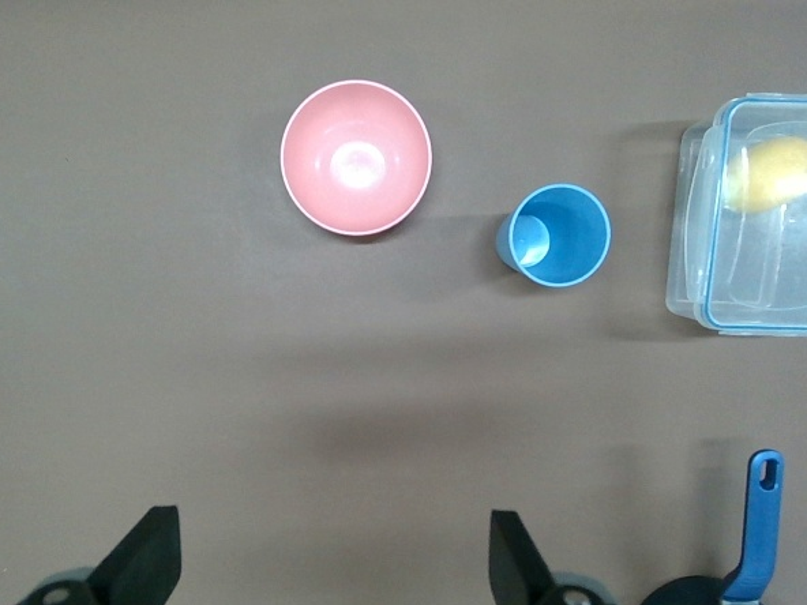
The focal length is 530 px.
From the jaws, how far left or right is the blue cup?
Something like 0.192 m right.
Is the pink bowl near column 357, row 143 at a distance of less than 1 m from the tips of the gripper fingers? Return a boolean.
True
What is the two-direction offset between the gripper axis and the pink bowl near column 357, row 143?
Move 0.001 m left and 0.197 m up.
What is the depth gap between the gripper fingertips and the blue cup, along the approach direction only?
Estimated 0.369 m.
